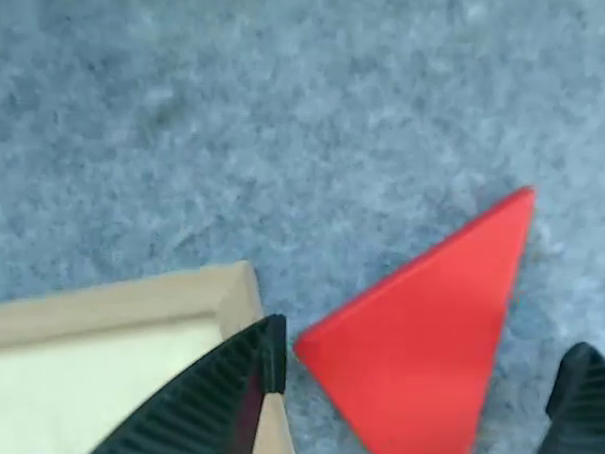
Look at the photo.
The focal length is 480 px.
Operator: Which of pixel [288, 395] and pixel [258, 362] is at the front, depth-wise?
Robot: Pixel [258, 362].
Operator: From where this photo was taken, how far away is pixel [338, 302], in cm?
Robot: Around 12.4 cm.
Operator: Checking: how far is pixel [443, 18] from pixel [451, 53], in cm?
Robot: Around 0.7 cm.
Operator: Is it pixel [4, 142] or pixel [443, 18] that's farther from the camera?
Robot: Pixel [4, 142].
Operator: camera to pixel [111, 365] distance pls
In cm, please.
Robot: Around 13.7 cm.
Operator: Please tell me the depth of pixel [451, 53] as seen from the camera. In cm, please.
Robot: Around 10.8 cm.
